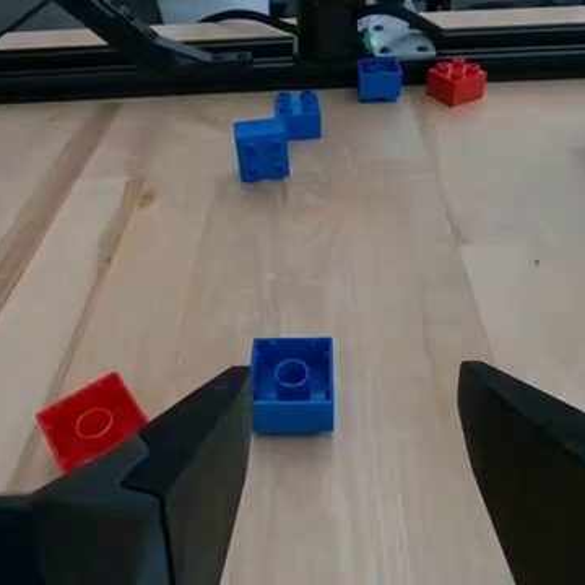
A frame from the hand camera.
Give your best guess for how wide the small blue block @ 379,83 is. Report lengths in cm.
Answer: Just about 3.4 centimeters.
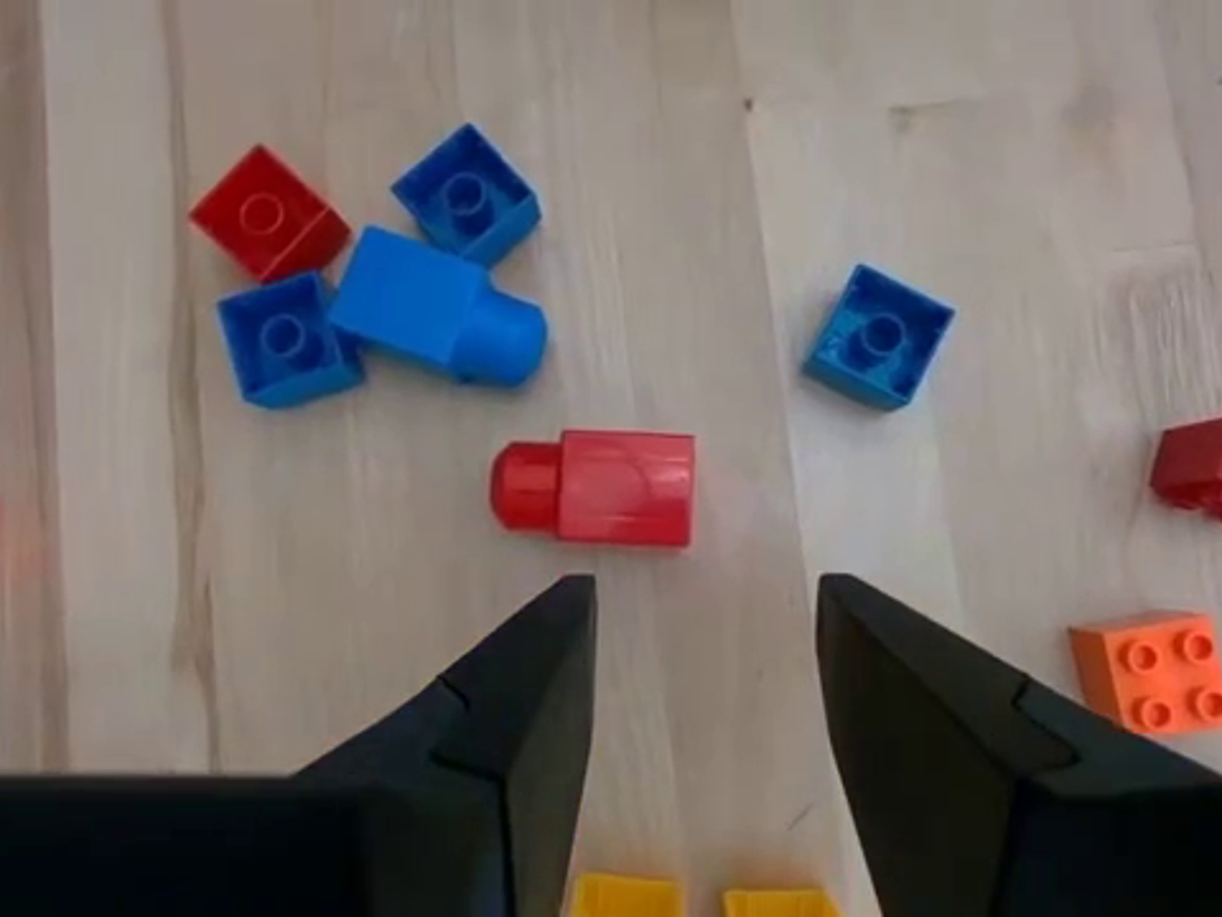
Give your best guess for how wide the red block @ 599,485 is. Report lengths in cm.
Answer: Just about 3.0 centimeters.
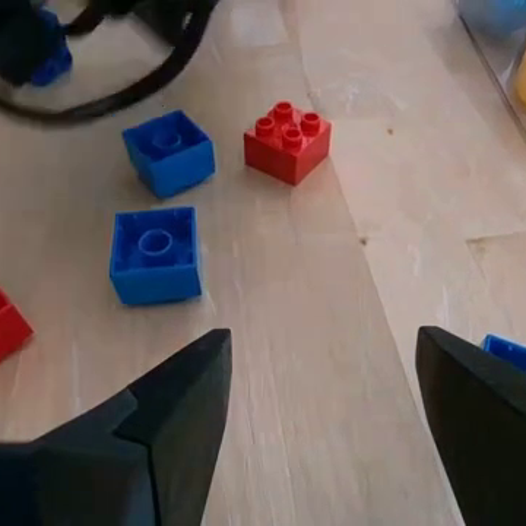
Give your best guess for how wide the blue block @ 154,249 is. Report lengths in cm.
Answer: Just about 3.2 centimeters.
